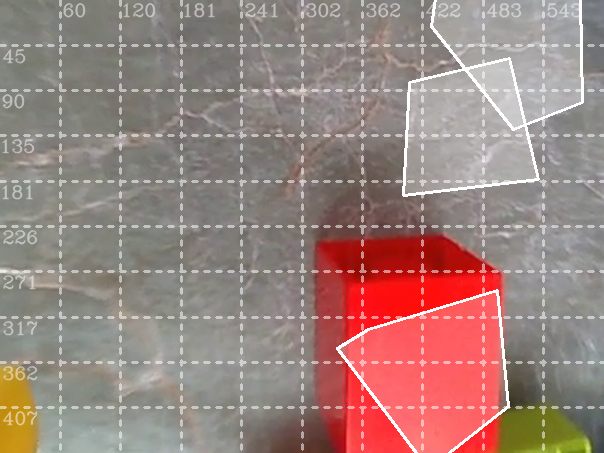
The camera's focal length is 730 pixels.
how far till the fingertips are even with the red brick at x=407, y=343 3.9 cm along the approach axis.
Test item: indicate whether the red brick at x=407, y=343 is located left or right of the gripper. I'd say right.
